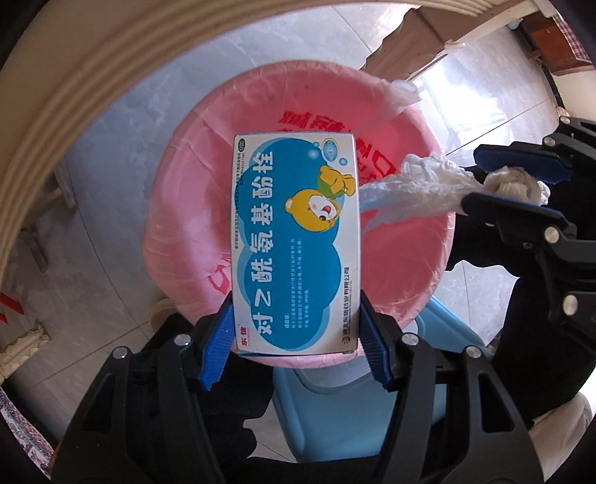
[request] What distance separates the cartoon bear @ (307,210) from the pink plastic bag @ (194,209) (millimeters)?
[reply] Approx. 147 millimeters.
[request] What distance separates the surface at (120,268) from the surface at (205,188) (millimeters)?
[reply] Approx. 361 millimeters.
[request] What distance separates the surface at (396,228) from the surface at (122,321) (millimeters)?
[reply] Approx. 599 millimeters.
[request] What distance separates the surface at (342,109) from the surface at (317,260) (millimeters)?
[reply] Approx. 185 millimeters.
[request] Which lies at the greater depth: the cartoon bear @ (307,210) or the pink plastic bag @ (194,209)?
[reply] The pink plastic bag.
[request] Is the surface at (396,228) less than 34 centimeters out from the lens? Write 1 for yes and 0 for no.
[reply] 1
